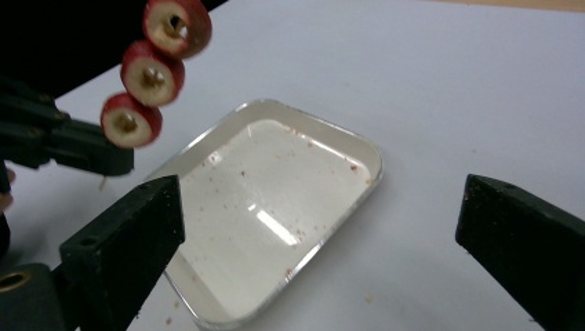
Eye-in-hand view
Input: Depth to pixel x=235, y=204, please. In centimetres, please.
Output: 21.9 centimetres
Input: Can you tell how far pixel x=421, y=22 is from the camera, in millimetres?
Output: 325 millimetres
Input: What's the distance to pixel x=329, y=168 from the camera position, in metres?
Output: 0.218 metres
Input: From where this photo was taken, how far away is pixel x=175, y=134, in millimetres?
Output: 308 millimetres
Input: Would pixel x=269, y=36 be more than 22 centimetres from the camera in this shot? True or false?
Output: true
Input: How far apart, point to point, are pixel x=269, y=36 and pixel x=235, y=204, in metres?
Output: 0.280 metres
